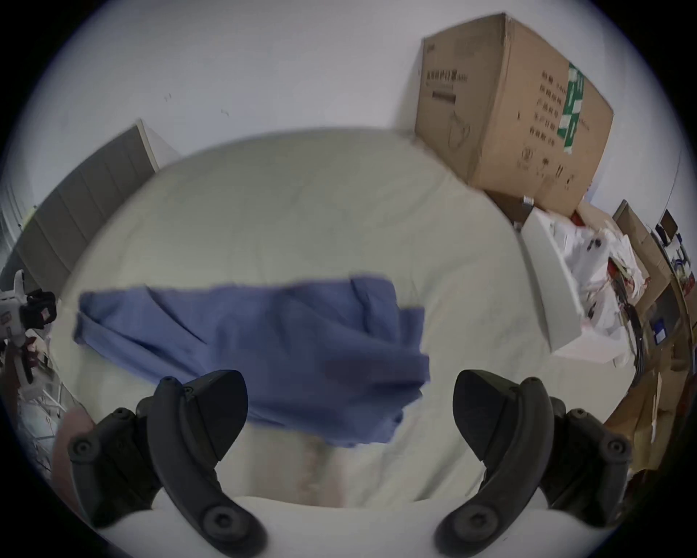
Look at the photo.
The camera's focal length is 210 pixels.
The 3D distance between the surface at (454, 248) and the surface at (331, 179) comes to 0.303 m.
A string stretched from the surface at (440, 315) to the surface at (394, 337) would measure 0.070 m.
Seen from the camera, the surface at (331, 179) lies at a depth of 0.431 m.
Along the camera's viewing axis, the surface at (352, 362) is 0.189 m out.
Measured from the camera, the closer of the surface at (440, 315) and the surface at (383, 130) is the surface at (440, 315).
The Euclidean distance from the surface at (383, 325) to the surface at (352, 362) measures 0.052 m.
The distance between the lens and the surface at (383, 325) is 0.214 m.
